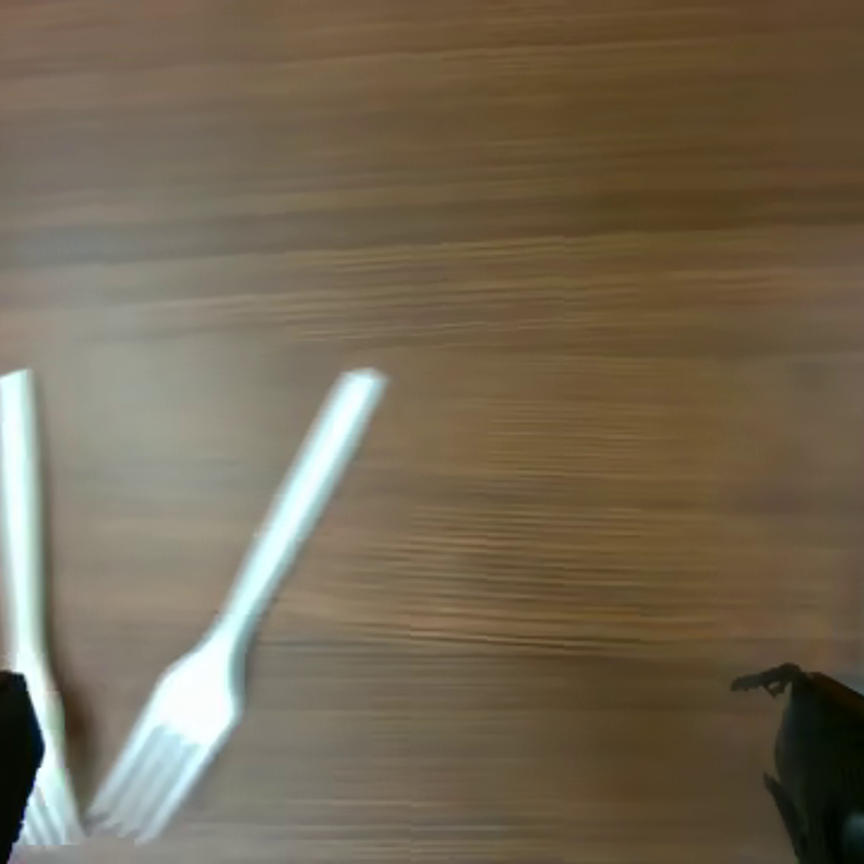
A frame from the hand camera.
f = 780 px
- If the end effector should aim straight at the white fork seen at 188,718, what in-plane move is needed?
a) 78 millimetres right, then 136 millimetres down
b) 78 millimetres right, then 136 millimetres up
c) 78 millimetres left, then 136 millimetres up
d) 78 millimetres left, then 136 millimetres down
- d
- Would the hand remain short of the white fork seen at 188,718 following a 100 millimetres forward move along its axis?
a) No
b) Yes
- b
